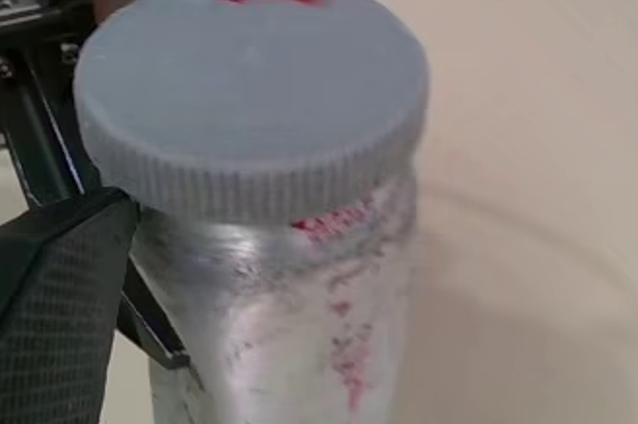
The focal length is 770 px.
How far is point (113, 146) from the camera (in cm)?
10.2
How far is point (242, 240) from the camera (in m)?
0.105
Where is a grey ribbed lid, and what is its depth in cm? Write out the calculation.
Location: (248, 100)
Endpoints: (76, 98), (425, 98)
Size in pixels = 425 - 76 = 349 px
True size ≈ 4.9 cm
Depth = focal length * true size / size in pixels = 770 * 4.9 / 349 = 10.8 cm
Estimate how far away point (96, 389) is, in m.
0.085
